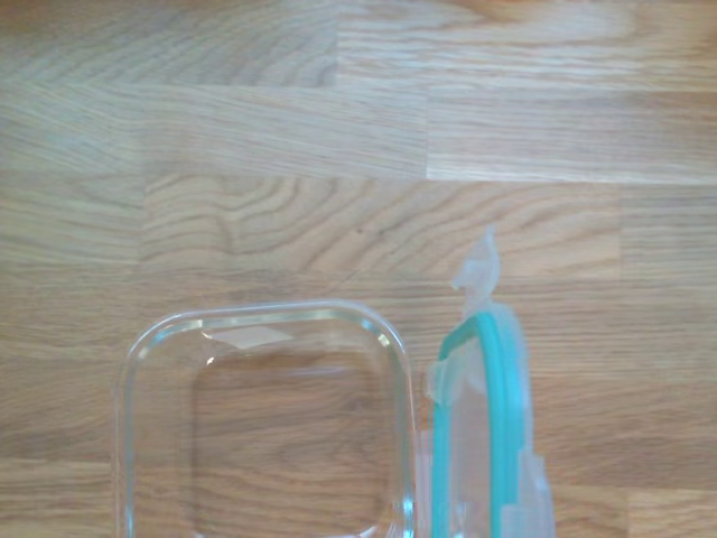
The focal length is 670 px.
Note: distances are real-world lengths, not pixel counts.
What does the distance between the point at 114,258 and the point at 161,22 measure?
135 mm

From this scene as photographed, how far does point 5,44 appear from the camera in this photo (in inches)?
15.00

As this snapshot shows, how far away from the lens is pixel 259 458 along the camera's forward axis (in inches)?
13.21

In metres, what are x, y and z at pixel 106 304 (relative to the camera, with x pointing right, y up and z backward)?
(-0.136, -0.016, -0.353)

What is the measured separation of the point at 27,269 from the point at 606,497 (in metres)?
0.316

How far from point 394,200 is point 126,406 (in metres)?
0.174

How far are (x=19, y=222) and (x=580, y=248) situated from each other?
297 millimetres

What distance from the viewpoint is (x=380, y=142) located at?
362mm

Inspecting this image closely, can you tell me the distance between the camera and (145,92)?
1.222 feet

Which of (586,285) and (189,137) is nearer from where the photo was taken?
(586,285)

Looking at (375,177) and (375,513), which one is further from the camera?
(375,177)

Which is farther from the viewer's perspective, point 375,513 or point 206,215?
point 206,215

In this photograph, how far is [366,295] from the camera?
1.141ft

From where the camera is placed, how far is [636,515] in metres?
0.324

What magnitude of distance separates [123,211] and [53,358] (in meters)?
0.084

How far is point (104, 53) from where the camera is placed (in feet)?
1.238

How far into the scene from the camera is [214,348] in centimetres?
34.6

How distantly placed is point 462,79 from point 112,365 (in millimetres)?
239

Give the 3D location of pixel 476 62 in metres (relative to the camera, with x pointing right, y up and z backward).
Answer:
(0.059, 0.115, -0.367)

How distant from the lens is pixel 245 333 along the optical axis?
0.347 meters

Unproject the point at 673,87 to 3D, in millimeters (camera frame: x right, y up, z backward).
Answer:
(163, 99, -360)
